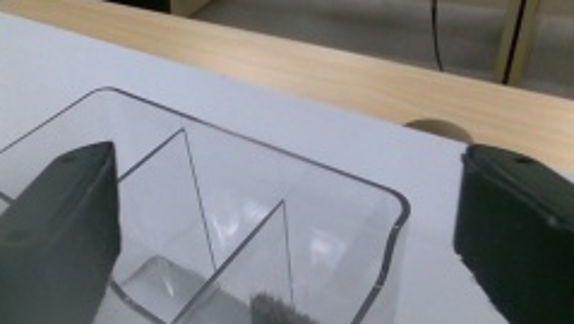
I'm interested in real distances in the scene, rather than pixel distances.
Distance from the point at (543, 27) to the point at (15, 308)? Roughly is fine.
Approx. 1595 mm.
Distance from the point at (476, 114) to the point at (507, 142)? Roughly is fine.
Approx. 33 mm.
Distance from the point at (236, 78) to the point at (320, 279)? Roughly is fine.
Approx. 271 mm.
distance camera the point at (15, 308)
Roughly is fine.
Approx. 67 mm.
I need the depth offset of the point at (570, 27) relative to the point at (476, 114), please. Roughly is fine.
Approx. 1052 mm.
